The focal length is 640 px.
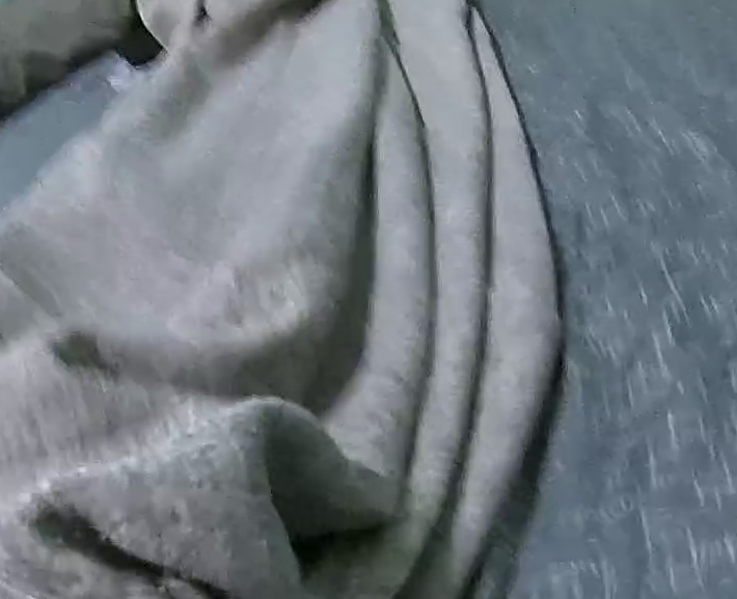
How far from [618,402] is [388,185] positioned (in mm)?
117

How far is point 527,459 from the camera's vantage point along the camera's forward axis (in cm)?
18.0

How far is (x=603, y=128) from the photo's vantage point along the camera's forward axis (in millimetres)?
290

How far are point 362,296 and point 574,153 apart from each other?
145 millimetres

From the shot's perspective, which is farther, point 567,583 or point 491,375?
point 491,375

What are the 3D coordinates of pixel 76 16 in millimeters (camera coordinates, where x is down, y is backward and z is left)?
(-464, -842, 409)

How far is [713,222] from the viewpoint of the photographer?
0.728 ft

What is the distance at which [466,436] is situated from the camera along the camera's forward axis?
174 millimetres

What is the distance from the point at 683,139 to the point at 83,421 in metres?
0.266

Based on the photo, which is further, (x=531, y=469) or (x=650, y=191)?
(x=650, y=191)

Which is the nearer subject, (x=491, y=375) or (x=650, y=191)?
(x=491, y=375)

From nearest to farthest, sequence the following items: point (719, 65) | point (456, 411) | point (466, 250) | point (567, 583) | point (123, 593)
point (123, 593) < point (567, 583) < point (456, 411) < point (466, 250) < point (719, 65)

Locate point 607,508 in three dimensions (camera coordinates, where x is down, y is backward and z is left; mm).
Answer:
(52, -159, -67)

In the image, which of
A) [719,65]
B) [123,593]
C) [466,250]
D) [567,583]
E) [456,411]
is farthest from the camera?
[719,65]

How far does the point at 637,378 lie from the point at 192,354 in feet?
0.440

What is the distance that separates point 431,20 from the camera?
39.3cm

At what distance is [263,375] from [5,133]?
92.4 centimetres

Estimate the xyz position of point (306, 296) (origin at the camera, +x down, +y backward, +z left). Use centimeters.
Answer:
(-0.1, -18.3, 1.7)

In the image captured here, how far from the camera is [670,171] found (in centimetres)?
25.1

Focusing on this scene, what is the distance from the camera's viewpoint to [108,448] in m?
0.146

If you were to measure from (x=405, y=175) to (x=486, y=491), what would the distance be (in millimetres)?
138

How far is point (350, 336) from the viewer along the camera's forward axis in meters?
0.189

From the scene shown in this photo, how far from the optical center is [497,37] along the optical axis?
406mm
